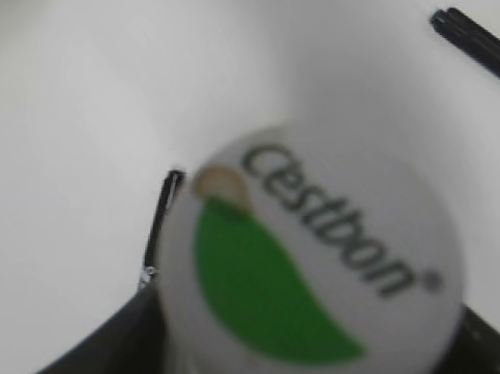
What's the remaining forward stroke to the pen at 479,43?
14.4 centimeters.

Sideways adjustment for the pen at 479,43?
Right 8.7 centimeters.

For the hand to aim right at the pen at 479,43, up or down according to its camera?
Up.

